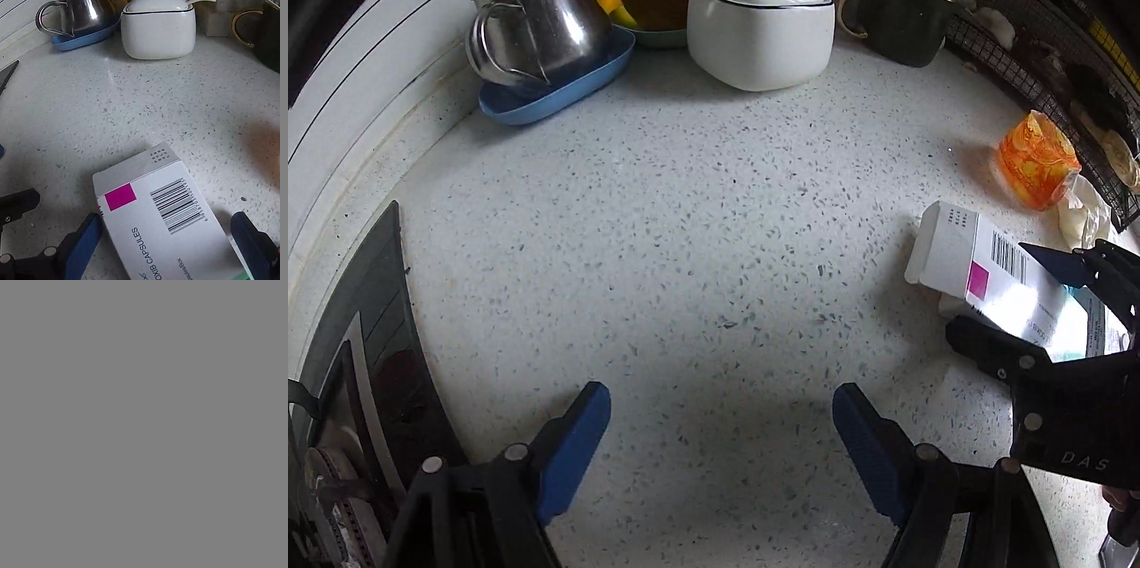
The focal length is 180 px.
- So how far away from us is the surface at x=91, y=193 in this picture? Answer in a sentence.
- The depth is 11.9 cm.
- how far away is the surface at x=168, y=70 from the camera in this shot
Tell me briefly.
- 18.0 cm.
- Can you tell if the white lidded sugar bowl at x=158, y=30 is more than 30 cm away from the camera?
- Nope
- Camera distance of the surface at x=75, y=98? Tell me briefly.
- Around 17.6 cm.
